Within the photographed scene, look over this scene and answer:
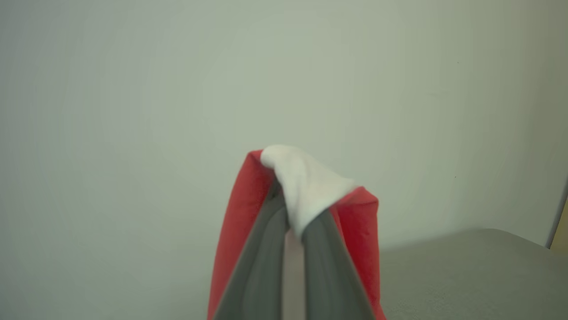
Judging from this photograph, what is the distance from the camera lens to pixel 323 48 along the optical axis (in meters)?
0.49

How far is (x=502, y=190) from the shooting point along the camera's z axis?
0.79m

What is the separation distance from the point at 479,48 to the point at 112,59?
906 mm

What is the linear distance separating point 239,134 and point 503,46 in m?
0.78

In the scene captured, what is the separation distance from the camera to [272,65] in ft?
1.58

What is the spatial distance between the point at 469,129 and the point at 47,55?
107.1cm

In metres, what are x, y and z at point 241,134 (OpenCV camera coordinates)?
(-0.103, -0.061, 0.520)

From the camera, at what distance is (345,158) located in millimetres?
599

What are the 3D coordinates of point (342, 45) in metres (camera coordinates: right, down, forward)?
(0.134, -0.263, 0.499)

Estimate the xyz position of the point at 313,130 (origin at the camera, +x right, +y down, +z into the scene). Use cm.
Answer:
(7.5, -7.5, 55.4)

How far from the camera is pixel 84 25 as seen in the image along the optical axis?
1.270ft

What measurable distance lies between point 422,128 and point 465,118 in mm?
159

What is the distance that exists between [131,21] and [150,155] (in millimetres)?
271

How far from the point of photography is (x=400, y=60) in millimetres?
540

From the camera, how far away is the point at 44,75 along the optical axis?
15.66 inches

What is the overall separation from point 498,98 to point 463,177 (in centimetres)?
26.5

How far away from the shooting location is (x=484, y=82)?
62.0 centimetres

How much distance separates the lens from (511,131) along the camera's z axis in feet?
2.32

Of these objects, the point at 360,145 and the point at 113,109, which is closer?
the point at 113,109

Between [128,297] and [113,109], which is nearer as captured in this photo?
[113,109]

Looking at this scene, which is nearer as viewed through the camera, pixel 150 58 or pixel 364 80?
pixel 150 58
